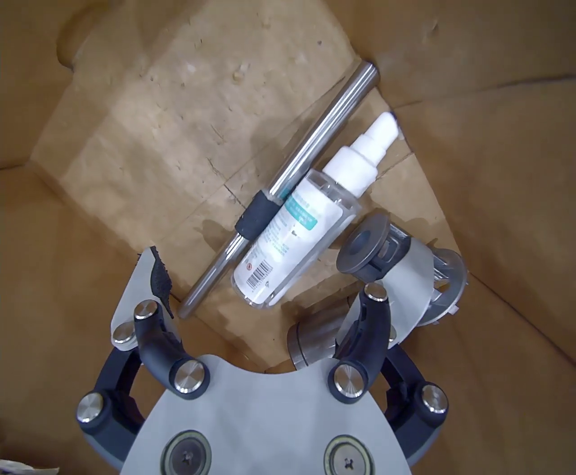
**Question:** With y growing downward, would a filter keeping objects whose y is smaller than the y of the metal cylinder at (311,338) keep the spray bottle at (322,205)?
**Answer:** yes

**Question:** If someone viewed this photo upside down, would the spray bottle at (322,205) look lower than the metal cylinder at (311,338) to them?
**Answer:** yes

